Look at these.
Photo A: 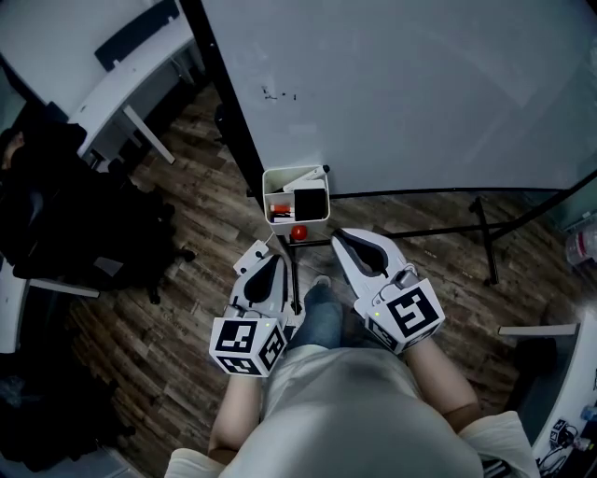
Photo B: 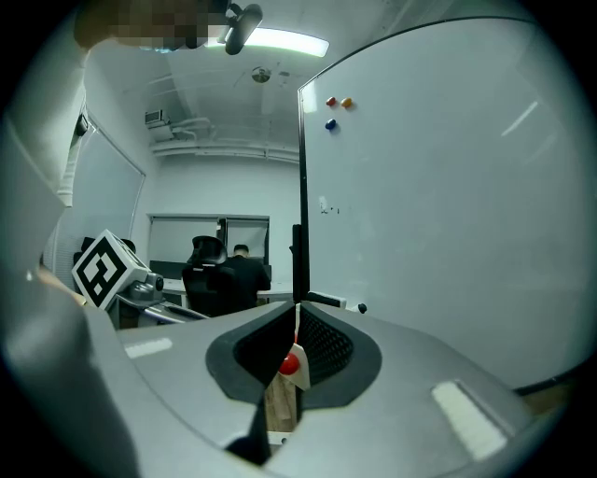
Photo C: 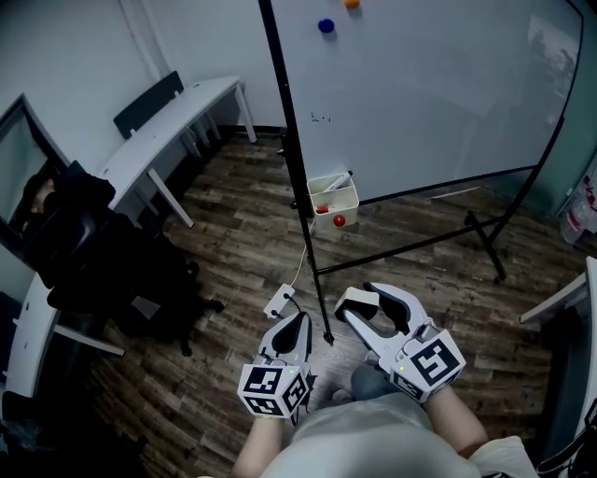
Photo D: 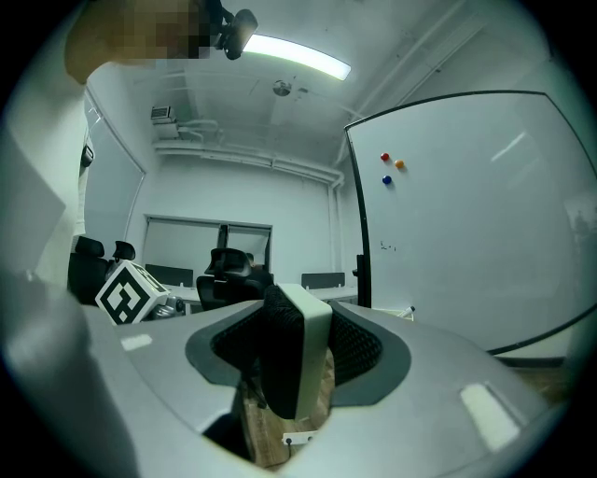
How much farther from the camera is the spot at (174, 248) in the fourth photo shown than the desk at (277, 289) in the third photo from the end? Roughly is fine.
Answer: 1ft
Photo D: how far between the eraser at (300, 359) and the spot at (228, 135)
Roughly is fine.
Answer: 10ft
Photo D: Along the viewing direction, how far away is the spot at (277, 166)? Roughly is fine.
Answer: 7ft
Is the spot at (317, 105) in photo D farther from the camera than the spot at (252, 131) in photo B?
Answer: no
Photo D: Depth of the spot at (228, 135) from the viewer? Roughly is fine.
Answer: 7ft
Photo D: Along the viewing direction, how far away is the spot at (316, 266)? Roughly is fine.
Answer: 8ft
